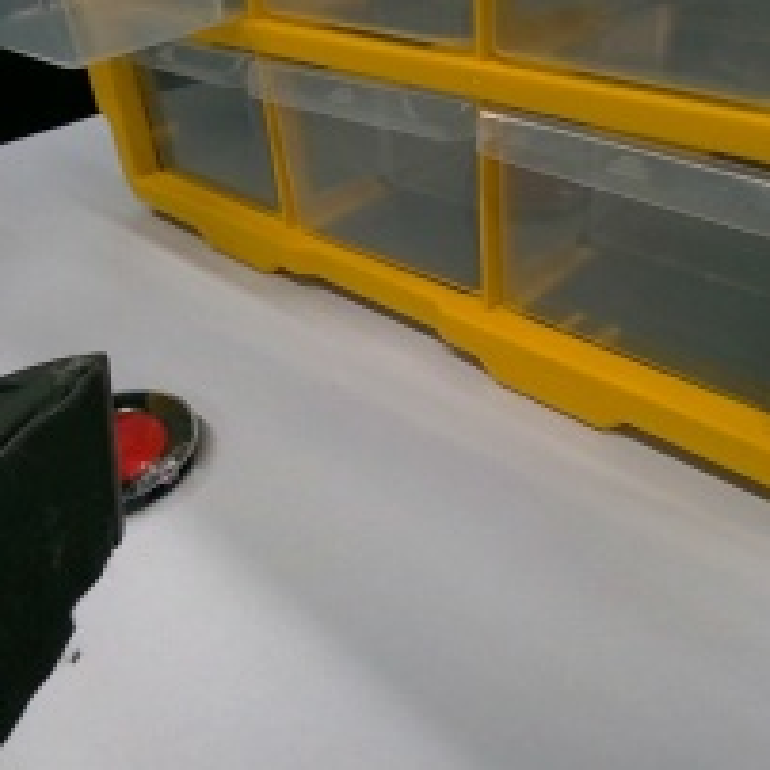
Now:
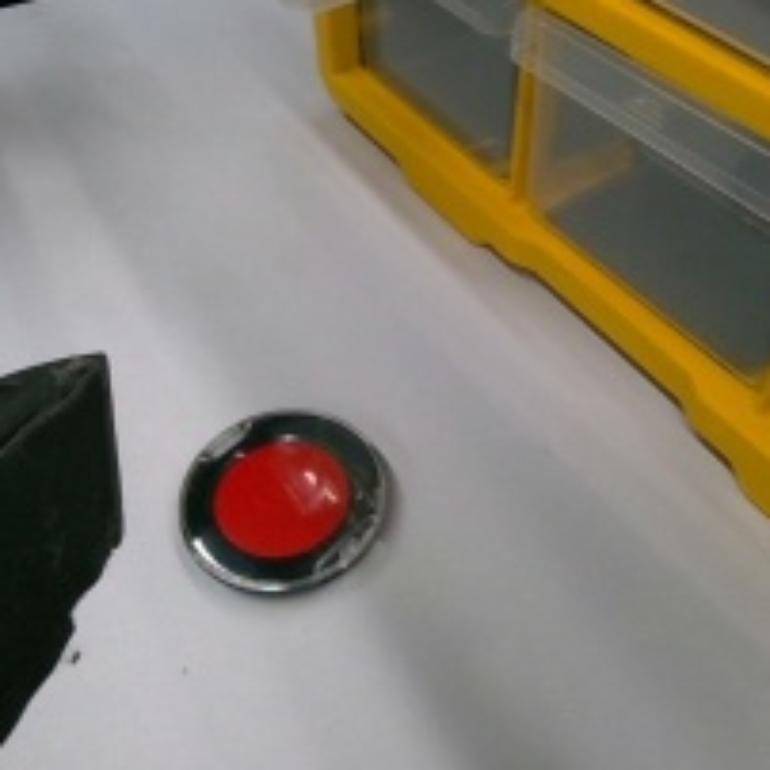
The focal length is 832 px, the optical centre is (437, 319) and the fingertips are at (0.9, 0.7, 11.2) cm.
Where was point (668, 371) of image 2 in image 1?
[419, 306]
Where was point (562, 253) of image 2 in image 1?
[330, 251]
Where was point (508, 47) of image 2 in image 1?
[247, 89]
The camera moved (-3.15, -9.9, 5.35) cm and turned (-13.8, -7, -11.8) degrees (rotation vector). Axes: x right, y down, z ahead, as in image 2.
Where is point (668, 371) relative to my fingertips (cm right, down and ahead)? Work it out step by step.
In image 1: (419, 306)
Lens distortion: small
Without the rotation = (419, 306) rotated by (13.8, 7, 11.8) degrees = (546, 109)
Parallax in y = 109 - 371 = -262 px
Pixels from centre = 109 - 319 = -210 px
Depth = (focal length * move down - pixels from centre * move ahead) / parallax = (832 * (-9.9) - (-210) * 5.35) / (-262) = (-8236.8 - (-1123.5)) / (-262) = -7113.3 / (-262) = 27.2 cm
Right of the camera = (x - centre x) * depth / focal length = (668 - 437) * 27.2 / 832 = 7.6 cm
Down from the camera = (y - centre y) * depth / focal length = (371 - 319) * 27.2 / 832 = 1.7 cm
From the fingertips = (right, down, depth) - fingertips = (7.6, 1.7, 27.2) - (0.9, 0.7, 11.2) = (6.7, 1.0, 16.0) cm
Between the fingers? no
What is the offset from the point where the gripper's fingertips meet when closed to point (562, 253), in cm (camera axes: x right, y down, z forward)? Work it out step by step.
In image 1: (330, 251)
Lens distortion: small
Without the rotation = (330, 251) rotated by (13.8, 7, 11.8) degrees = (467, 32)
Parallax in y = 32 - 253 = -221 px
Pixels from centre = 32 - 319 = -287 px
Depth = (focal length * move down - pixels from centre * move ahead) / parallax = (832 * (-9.9) - (-287) * 5.35) / (-221) = (-8236.8 - (-1535.45)) / (-221) = -6701.35 / (-221) = 30.3 cm
Right of the camera = (x - centre x) * depth / focal length = (562 - 437) * 30.3 / 832 = 4.6 cm
Down from the camera = (y - centre y) * depth / focal length = (253 - 319) * 30.3 / 832 = -2.4 cm
From the fingertips = (right, down, depth) - fingertips = (4.6, -2.4, 30.3) - (0.9, 0.7, 11.2) = (3.7, -3.1, 19.1) cm
Between the fingers? no
